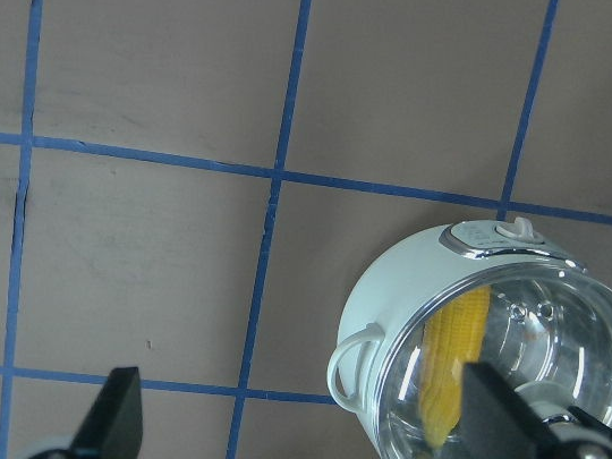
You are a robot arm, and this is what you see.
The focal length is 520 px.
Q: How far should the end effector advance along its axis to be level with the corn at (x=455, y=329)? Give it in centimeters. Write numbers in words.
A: thirty centimetres
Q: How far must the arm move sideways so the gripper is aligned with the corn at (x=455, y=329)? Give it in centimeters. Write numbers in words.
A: right by sixteen centimetres
